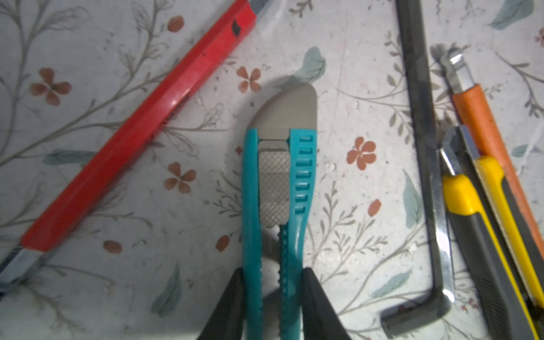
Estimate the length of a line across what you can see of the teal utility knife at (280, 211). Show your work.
Actual size ≈ 3.0 cm
Edges: (242, 209), (309, 213)
Apparent size = √((309 − 242)² + (213 − 209)²) = 67 px
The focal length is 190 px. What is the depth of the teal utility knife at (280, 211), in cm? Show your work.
Distance from the camera = focal length × actual size / apparent size = 190 × 3.0 / 67 = 8.5 cm
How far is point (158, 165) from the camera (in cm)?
8.8
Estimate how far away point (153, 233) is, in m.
0.090
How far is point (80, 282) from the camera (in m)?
0.087
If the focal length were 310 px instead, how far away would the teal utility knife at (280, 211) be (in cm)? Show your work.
Distance from the camera = focal length × actual size / apparent size = 310 × 3.0 / 67 = 13.9 cm
